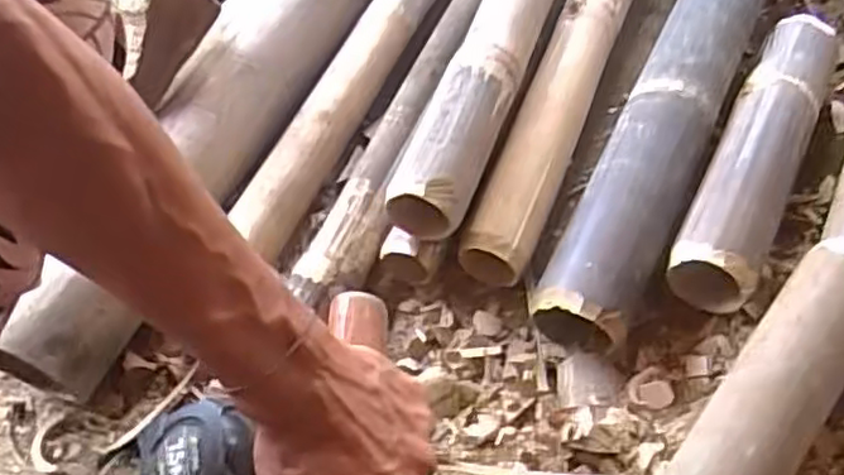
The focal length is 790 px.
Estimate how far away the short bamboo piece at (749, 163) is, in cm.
62.7
